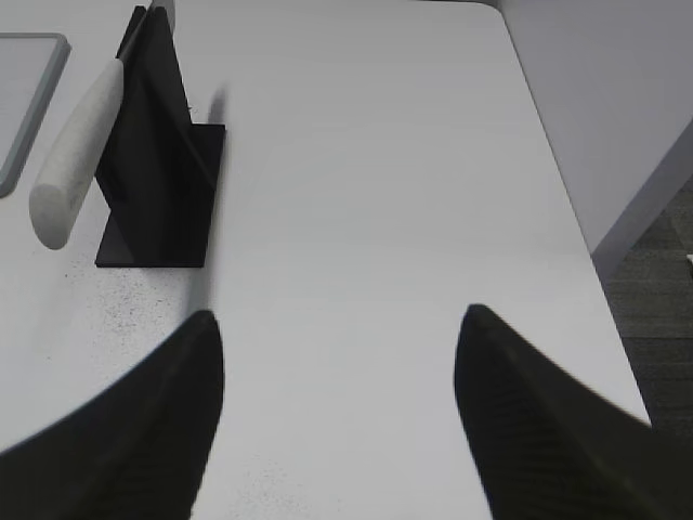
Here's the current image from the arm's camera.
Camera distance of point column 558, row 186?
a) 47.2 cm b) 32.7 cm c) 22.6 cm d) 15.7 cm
a

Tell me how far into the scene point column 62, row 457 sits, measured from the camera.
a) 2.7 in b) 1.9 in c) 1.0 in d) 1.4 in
a

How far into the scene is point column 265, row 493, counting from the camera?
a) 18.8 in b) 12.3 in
b

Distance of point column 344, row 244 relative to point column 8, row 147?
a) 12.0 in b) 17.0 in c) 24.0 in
a

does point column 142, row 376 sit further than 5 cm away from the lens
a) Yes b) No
a

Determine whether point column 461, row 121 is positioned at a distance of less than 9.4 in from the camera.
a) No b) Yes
a

